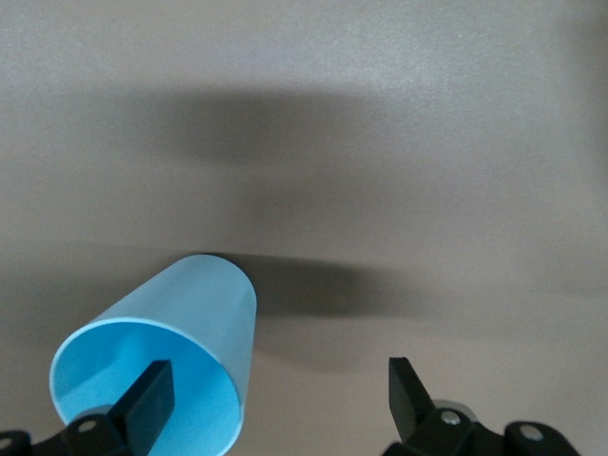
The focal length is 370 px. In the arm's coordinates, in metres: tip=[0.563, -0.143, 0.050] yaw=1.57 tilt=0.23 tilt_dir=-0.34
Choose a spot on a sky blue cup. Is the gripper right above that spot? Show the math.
Sky blue cup: pixel (191, 315)
Where the gripper would land: (294, 299)
Error right in the picture ≈ -0.035 m
Error up in the picture ≈ 0.030 m, ignoring height (the point only appears below the landing spot because of the viewpoint)
Picture right, in the arm's axes = (cos(yaw), sin(yaw)) = (cos(1.57), sin(1.57)) = (0.001, 1.000)
Picture up, in the arm's axes = (-sin(yaw), cos(yaw)) = (-1.000, 0.001)
Move = error right * picture right + error up * picture up = -0.035 * (0.001, 1.000) + 0.030 * (-1.000, 0.001) = (-0.030, -0.035) m
New position = tip + move = (0.563, -0.143) + (-0.030, -0.035) = (0.533, -0.178) m
Length of the move = sqrt((-0.030)^2 + (-0.035)^2) = 0.046 m
Lined up (within 0.02 m)? 0.046 >= 0.02, so no
